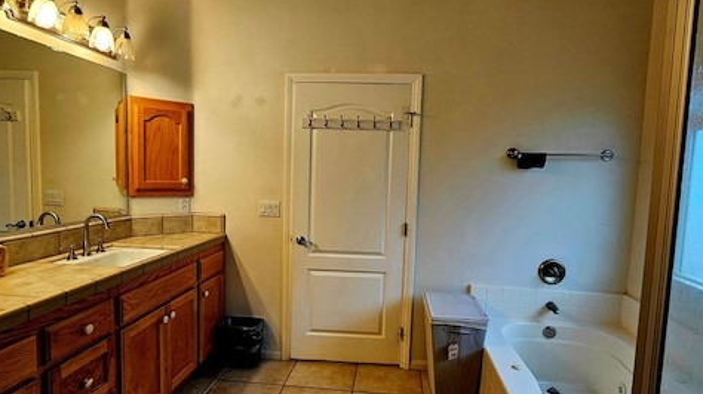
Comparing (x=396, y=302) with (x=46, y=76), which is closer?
(x=46, y=76)

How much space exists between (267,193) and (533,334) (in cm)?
201

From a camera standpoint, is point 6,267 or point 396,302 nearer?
point 6,267

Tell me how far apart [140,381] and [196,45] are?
2.15m

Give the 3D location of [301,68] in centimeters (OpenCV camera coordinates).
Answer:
(-33, -86, 299)

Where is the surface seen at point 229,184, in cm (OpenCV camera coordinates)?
(-86, -9, 309)

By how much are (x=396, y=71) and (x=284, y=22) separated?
0.83 meters

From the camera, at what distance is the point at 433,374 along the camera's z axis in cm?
253

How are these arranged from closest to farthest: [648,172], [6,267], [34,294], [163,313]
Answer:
[34,294]
[6,267]
[163,313]
[648,172]

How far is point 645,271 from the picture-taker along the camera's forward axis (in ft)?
3.72

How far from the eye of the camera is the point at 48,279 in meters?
1.76

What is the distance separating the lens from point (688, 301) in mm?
1095

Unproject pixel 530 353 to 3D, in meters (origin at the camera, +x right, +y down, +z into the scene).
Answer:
(1.16, 1.01, 2.80)

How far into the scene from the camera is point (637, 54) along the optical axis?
9.20 ft

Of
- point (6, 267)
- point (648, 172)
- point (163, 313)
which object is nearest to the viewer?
point (6, 267)

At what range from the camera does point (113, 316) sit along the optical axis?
1.88 metres

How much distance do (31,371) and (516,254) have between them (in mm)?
2663

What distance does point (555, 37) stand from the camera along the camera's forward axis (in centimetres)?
285

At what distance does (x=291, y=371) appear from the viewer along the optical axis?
296 centimetres

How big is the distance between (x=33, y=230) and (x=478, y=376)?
2.50m

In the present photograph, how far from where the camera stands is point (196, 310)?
8.78 ft

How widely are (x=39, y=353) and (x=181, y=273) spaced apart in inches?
40.4

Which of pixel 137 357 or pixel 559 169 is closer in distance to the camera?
pixel 137 357
